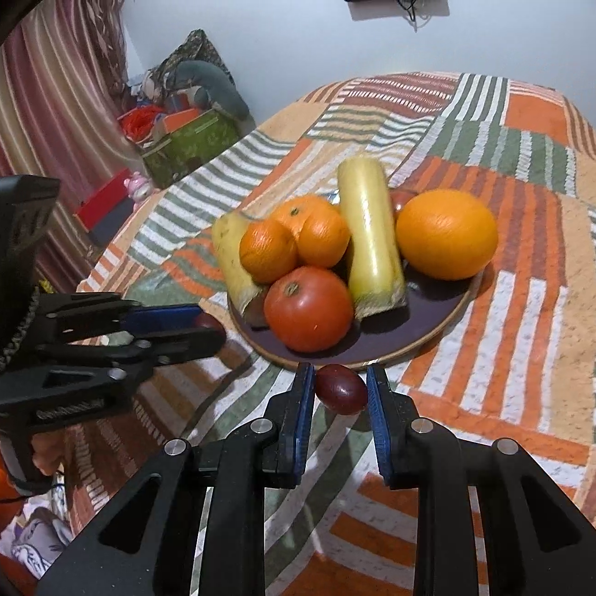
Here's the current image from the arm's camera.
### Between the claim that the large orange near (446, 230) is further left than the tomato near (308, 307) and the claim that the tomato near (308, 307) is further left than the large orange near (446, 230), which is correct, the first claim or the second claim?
the second claim

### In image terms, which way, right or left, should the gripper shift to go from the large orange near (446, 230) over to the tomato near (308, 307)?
left

